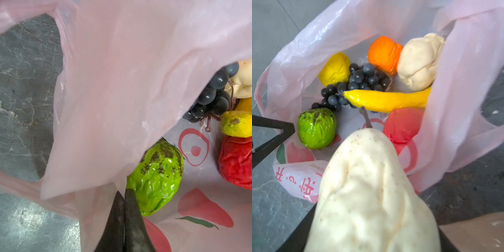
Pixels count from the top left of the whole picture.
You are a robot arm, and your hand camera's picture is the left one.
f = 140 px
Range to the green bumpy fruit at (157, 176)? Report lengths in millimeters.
107 millimeters
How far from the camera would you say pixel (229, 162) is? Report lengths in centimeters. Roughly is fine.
18 centimeters
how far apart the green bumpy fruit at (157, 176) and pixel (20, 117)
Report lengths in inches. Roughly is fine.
5 inches
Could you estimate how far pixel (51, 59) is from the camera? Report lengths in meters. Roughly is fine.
0.15 meters
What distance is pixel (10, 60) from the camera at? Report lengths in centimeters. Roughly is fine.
14 centimeters
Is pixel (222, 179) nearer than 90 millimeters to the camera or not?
no
